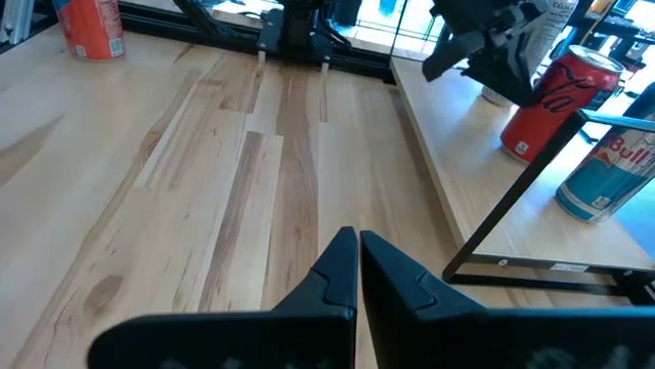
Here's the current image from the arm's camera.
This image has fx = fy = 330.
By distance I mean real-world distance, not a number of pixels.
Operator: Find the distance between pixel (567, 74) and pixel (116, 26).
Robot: 54.2 centimeters
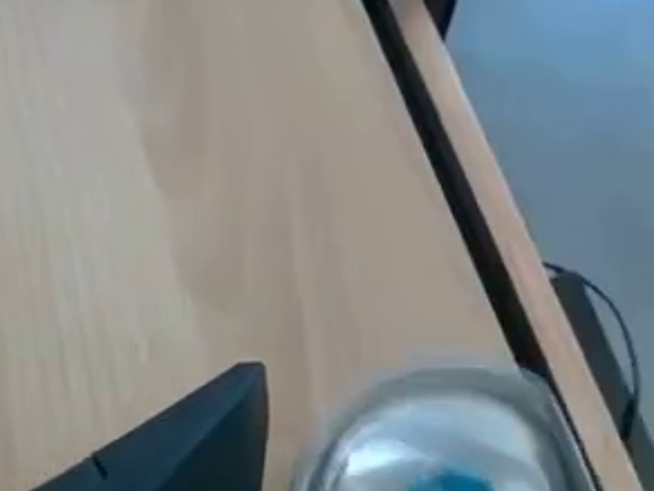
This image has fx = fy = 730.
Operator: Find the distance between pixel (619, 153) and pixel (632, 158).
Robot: 2.8 centimeters
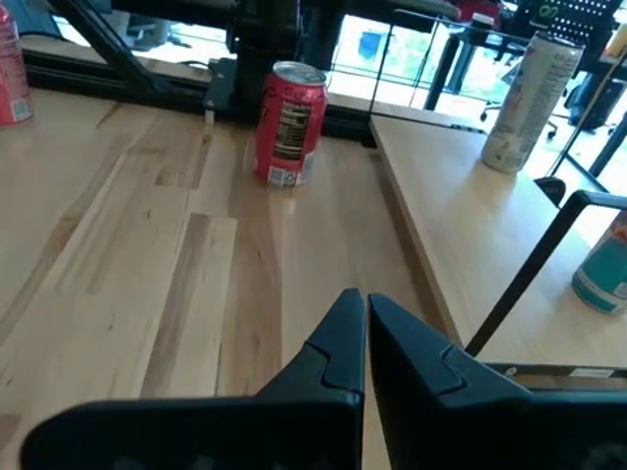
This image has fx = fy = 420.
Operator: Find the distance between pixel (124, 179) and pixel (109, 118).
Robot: 13.9 centimeters
